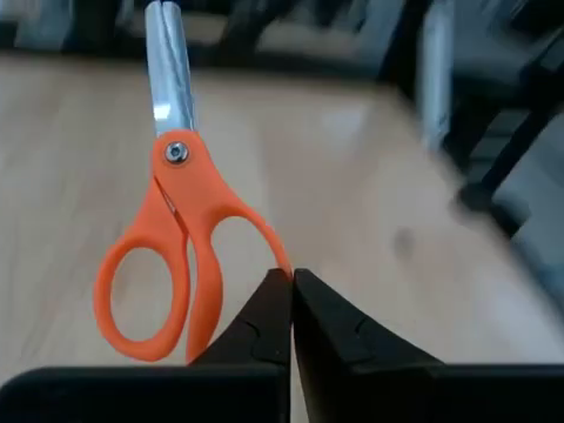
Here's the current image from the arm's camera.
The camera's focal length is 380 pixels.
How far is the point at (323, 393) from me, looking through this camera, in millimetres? 73 millimetres
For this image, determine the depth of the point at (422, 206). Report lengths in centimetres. 32.3 centimetres
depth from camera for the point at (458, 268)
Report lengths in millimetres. 278 millimetres
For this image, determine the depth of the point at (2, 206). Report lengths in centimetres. 24.1 centimetres
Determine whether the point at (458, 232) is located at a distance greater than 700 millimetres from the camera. No
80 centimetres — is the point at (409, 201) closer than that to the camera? Yes
